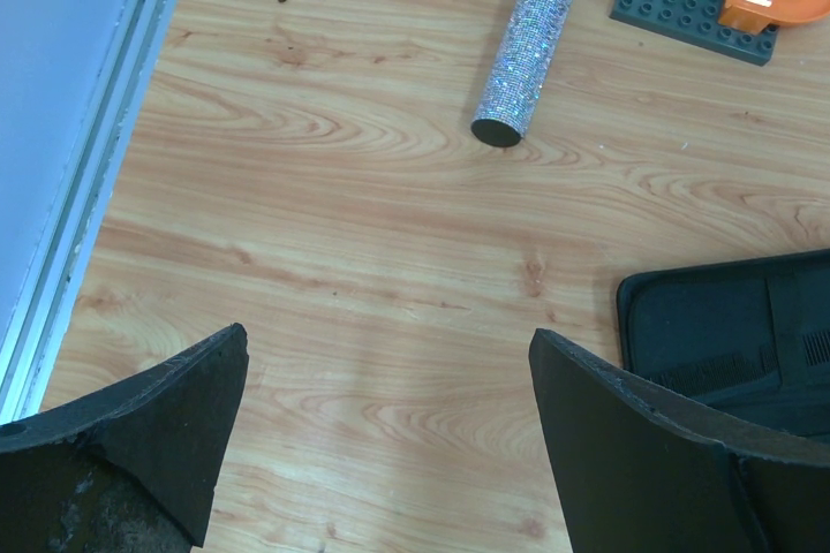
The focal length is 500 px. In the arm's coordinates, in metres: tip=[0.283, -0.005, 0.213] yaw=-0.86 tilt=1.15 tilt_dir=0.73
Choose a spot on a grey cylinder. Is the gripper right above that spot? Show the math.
Grey cylinder: at (507, 104)
Going straight down, the gripper lands at: (395, 382)
Error right in the picture ≈ 0.078 m
Error up in the picture ≈ 0.190 m
Picture right, in the arm's axes = (cos(yaw), sin(yaw)) = (cos(-0.86), sin(-0.86)) = (0.652, -0.758)
Picture up, in the arm's axes = (-sin(yaw), cos(yaw)) = (0.758, 0.652)
Move = error right × picture right + error up × picture up = 0.078 × (0.652, -0.758) + 0.190 × (0.758, 0.652) = (0.195, 0.065) m
Goal = tip + move = (0.283, -0.005) + (0.195, 0.065) = (0.478, 0.060) m
Length of the move = √(0.195² + 0.065²) = 0.206 m
Lined up (within 0.02 m)? 0.206 ≥ 0.02, so no
